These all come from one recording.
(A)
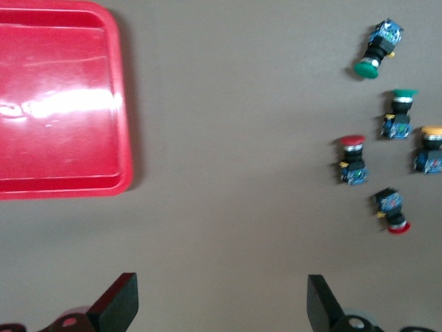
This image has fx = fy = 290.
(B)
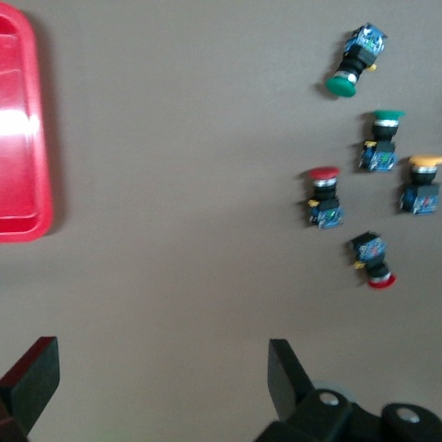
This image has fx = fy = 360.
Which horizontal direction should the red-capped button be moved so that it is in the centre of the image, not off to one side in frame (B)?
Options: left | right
left
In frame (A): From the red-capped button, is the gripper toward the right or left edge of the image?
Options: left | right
left
